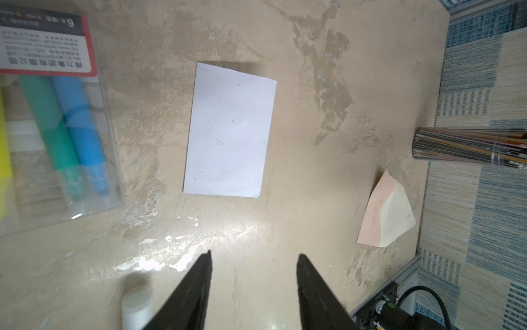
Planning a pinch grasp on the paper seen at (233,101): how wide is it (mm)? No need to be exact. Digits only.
85
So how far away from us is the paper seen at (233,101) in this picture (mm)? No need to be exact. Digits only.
198
